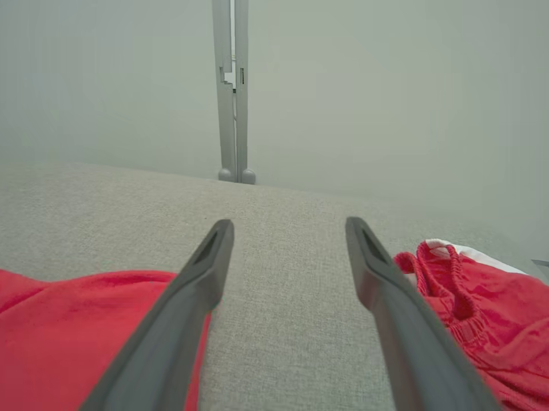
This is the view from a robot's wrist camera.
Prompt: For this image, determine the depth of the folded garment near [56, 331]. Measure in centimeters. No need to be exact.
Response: It's roughly 20cm from the lens.

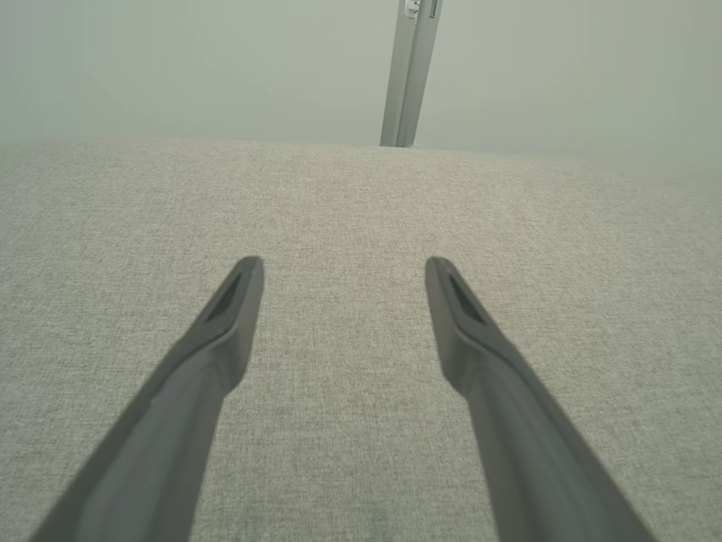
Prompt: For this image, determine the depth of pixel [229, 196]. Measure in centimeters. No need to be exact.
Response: It's roughly 32cm from the lens.

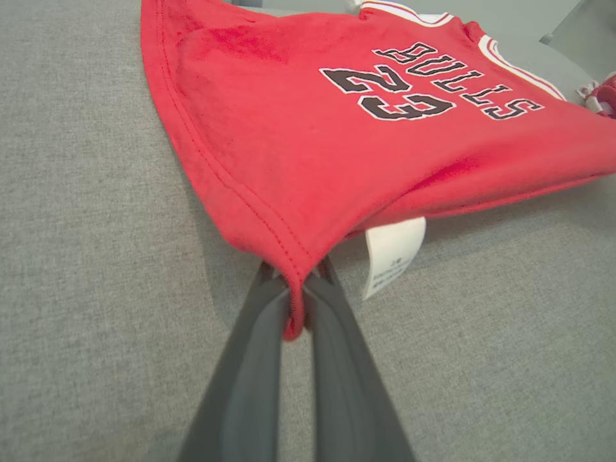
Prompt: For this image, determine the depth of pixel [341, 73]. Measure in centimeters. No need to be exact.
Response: It's roughly 25cm from the lens.

